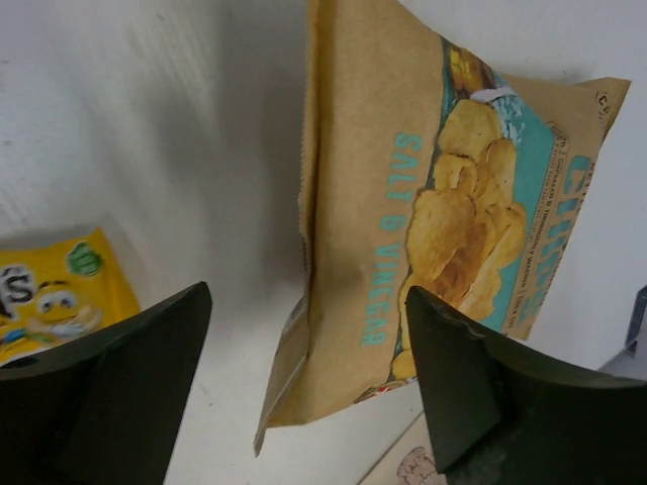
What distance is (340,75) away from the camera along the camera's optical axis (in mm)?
133

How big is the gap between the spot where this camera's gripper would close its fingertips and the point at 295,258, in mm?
100

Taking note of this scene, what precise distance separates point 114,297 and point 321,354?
0.323 feet

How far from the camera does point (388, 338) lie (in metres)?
0.179

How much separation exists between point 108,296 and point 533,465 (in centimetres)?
17.5

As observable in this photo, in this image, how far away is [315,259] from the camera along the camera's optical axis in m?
0.153

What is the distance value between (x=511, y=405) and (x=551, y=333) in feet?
1.478

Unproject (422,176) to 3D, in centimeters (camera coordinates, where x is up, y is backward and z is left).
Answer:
(2.9, -15.9, -4.0)

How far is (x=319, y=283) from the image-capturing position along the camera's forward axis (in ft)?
0.508

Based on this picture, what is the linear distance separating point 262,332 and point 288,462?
0.139 metres

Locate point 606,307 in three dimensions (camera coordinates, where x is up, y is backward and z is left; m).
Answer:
(-0.074, -0.488, -0.352)

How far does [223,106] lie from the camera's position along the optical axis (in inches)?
7.62

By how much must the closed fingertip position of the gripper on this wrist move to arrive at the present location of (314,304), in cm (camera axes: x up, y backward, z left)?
(-0.6, -0.8, -0.3)

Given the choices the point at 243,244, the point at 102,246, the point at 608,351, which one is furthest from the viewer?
the point at 608,351

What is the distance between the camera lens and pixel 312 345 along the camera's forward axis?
6.38 inches

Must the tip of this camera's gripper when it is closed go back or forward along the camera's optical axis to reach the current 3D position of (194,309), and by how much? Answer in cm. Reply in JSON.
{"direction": "back", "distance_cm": 1.9}

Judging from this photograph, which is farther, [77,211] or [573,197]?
[573,197]

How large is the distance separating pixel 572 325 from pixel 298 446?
1.159ft

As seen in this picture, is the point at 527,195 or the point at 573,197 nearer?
the point at 527,195

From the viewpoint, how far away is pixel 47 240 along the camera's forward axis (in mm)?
182

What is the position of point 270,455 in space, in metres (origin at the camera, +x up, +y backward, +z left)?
(-0.164, -0.312, 0.042)

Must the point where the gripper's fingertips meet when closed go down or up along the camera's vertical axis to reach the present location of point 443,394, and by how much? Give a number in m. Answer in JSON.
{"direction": "down", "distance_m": 0.021}

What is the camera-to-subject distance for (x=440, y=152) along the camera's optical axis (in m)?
0.159

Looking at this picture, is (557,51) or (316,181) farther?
(557,51)

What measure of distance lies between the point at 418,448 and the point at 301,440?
0.407 ft

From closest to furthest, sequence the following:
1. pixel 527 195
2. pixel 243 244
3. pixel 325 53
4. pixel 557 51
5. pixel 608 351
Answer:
1. pixel 325 53
2. pixel 527 195
3. pixel 243 244
4. pixel 557 51
5. pixel 608 351

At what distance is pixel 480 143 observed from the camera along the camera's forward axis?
16.7cm
